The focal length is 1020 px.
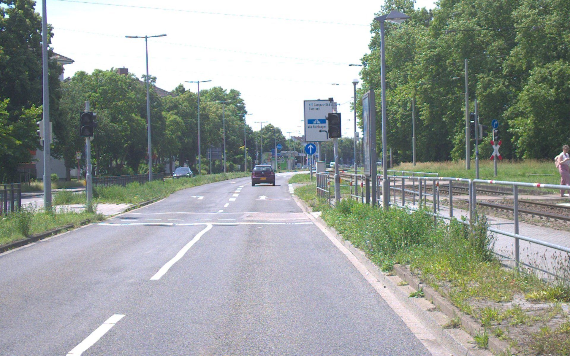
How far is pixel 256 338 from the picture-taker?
28.4 feet

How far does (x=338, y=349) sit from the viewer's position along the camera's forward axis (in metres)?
8.14

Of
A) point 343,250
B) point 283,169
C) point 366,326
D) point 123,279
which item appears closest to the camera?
point 366,326

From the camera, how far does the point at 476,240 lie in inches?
439

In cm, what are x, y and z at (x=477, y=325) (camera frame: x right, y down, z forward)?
(154, 119, 805)

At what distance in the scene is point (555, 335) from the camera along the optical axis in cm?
719

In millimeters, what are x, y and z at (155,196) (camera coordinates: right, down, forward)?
(-5032, 870, 39983)

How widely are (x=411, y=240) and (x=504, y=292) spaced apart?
4187mm

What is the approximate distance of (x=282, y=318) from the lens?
989 cm

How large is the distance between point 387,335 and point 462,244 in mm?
2924

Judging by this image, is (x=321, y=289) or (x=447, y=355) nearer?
(x=447, y=355)

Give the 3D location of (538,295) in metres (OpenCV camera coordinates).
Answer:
(2.29, 1.09, 9.13)

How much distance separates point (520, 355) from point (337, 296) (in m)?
4.87

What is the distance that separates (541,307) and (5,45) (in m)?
68.9

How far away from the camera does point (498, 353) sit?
286 inches

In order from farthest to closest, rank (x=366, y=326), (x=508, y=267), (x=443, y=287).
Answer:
1. (x=508, y=267)
2. (x=443, y=287)
3. (x=366, y=326)

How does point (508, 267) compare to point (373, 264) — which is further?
point (373, 264)

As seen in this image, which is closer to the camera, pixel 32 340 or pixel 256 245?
pixel 32 340

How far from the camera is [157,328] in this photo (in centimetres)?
924

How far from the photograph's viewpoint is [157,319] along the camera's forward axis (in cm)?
990

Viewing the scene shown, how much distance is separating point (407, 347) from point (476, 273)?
9.34 feet

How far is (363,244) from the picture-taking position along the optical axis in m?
16.8

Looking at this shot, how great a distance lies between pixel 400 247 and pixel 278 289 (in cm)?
220
